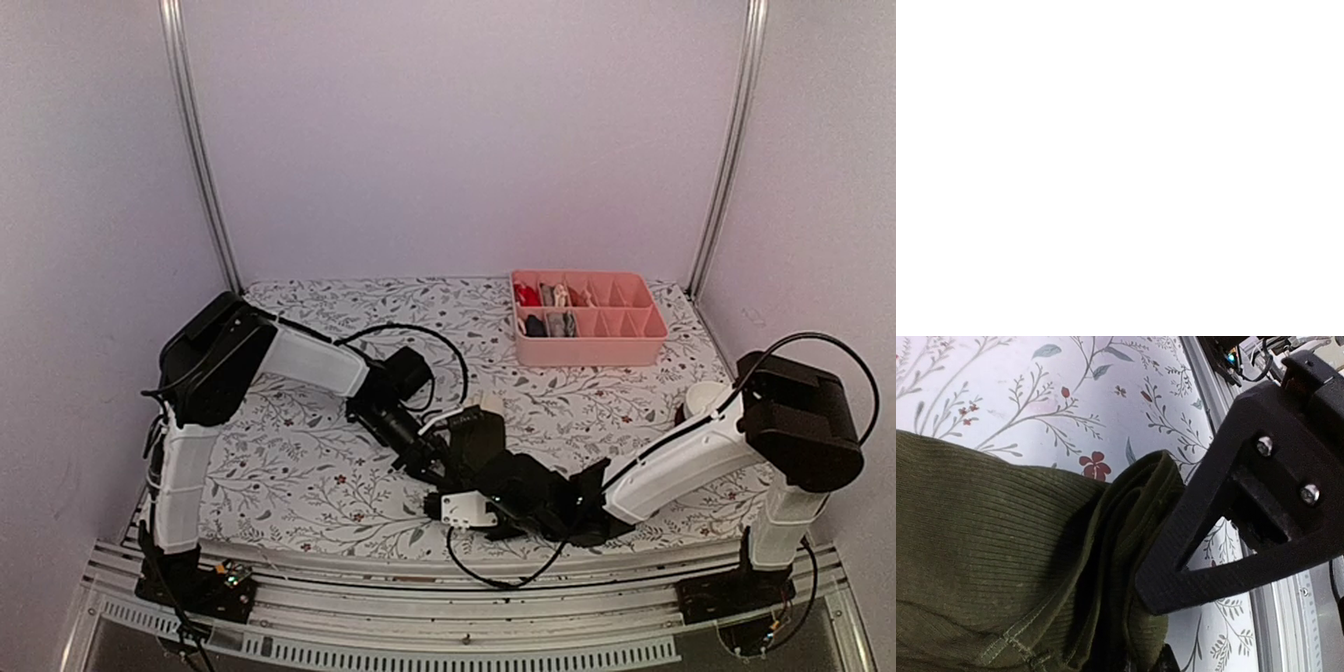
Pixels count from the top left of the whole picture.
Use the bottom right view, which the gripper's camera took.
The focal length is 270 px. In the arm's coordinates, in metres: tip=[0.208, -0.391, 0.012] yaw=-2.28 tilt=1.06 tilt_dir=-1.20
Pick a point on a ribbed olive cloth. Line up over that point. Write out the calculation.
Ribbed olive cloth: pixel (998, 572)
Spot straight below the gripper: (1124, 653)
Gap right in the image ≈ -0.057 m
Gap up in the image ≈ 0.024 m
Image right, in the arm's axes = (cos(yaw), sin(yaw)) = (cos(-2.28), sin(-2.28)) = (-0.651, -0.759)
Image up, in the arm's axes = (-sin(yaw), cos(yaw)) = (0.759, -0.651)
Move = gap right × image right + gap up × image up = -0.057 × (-0.651, -0.759) + 0.024 × (0.759, -0.651) = (0.055, 0.028) m
Goal = tip + move = (0.208, -0.391) + (0.055, 0.028) = (0.263, -0.363) m
Distance to move = √(0.055² + 0.028²) = 0.062 m
Already lined up (within 0.02 m)? 0.062 ≥ 0.02, so no
